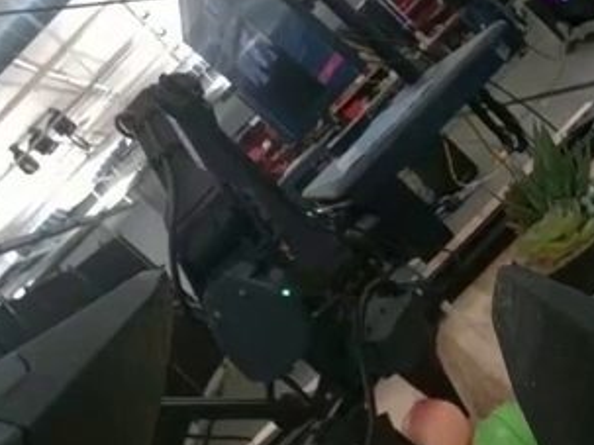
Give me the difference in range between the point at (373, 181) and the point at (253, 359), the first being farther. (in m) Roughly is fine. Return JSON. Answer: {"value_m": 0.72}
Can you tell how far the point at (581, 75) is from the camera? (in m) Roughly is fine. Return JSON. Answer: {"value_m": 4.24}
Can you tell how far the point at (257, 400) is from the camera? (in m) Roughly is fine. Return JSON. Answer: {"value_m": 0.78}
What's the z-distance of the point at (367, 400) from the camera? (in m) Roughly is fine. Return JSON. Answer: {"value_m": 0.47}
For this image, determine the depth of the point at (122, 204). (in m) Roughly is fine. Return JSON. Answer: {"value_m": 4.96}
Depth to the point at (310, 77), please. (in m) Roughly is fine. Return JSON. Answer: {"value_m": 1.22}
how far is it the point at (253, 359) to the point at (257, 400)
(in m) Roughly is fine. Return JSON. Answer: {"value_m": 0.37}
